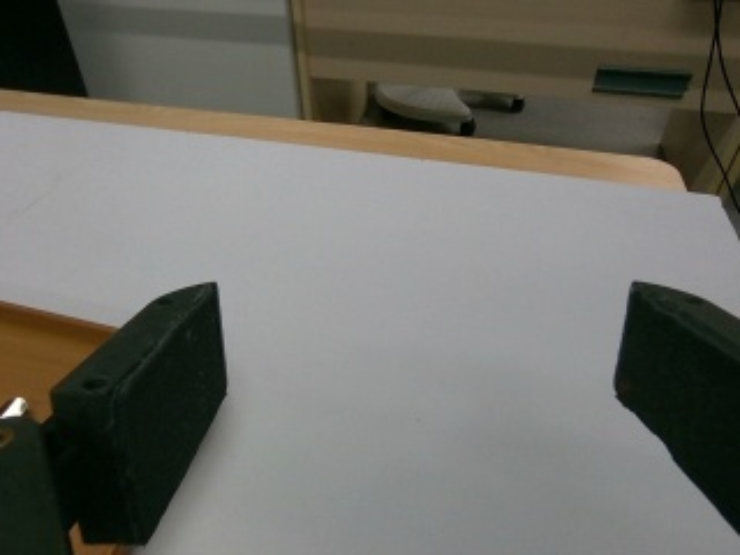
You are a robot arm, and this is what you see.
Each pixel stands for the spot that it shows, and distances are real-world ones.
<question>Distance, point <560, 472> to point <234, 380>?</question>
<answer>About 13.2 centimetres</answer>
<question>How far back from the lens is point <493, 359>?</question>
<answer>About 21.8 centimetres</answer>
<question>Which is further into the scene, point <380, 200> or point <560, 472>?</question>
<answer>Point <380, 200></answer>
